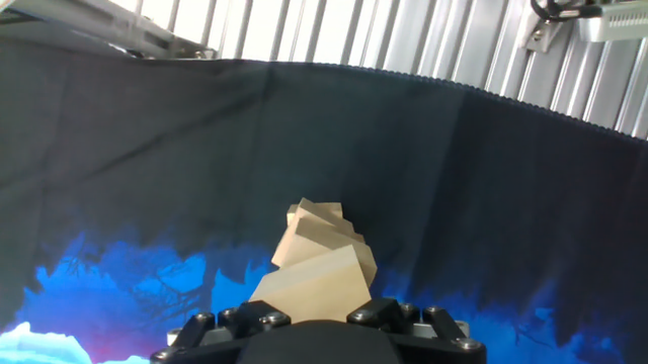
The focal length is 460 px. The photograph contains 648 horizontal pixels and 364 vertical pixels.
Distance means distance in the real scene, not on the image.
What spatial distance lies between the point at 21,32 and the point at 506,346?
0.67m

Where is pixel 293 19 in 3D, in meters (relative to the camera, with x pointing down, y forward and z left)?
(-0.179, 0.518, 0.038)

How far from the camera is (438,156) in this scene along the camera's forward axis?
0.53 m

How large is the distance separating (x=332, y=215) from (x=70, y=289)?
0.34 m

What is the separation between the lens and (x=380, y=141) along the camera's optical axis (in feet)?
1.74

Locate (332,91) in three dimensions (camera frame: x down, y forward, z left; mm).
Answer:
(-99, 524, -6)

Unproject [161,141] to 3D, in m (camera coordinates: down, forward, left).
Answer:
(-0.042, 0.533, 0.192)

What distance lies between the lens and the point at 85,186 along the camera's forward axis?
540mm

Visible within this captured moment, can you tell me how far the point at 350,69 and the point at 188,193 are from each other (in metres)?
0.24

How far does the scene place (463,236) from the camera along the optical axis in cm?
53.9

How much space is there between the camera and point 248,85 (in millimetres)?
525

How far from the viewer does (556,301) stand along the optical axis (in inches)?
21.53

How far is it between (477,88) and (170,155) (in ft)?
1.19

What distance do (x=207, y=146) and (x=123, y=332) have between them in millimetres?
250

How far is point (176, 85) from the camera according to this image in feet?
1.72

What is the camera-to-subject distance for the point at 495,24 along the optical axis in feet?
1.70

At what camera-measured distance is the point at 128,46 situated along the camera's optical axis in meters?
0.42

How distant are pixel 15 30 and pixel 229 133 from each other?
0.27 m
